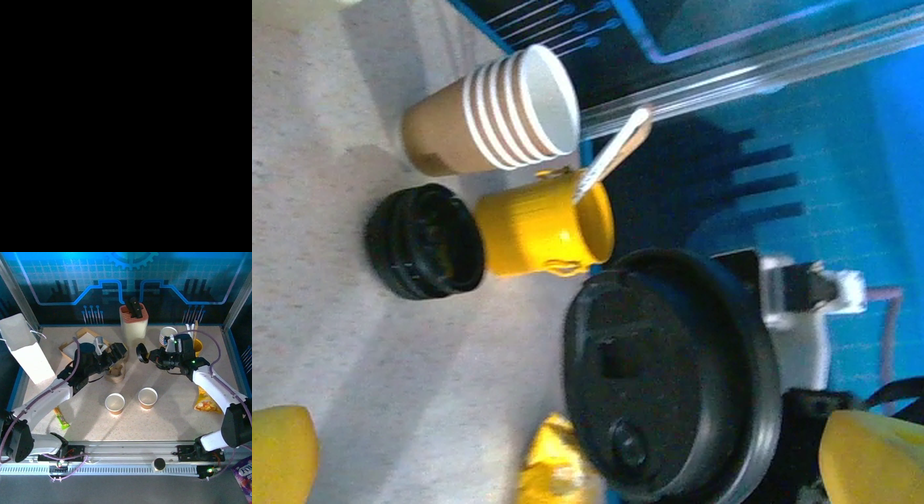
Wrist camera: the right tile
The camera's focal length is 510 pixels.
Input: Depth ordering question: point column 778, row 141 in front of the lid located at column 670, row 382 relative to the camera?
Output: No
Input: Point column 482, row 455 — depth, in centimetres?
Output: 47.0 centimetres
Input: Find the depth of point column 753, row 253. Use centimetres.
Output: 25.9 centimetres
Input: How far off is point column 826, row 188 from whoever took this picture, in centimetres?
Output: 70.8 centimetres
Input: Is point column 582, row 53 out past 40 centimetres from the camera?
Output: Yes
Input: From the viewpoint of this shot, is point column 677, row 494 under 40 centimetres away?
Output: Yes
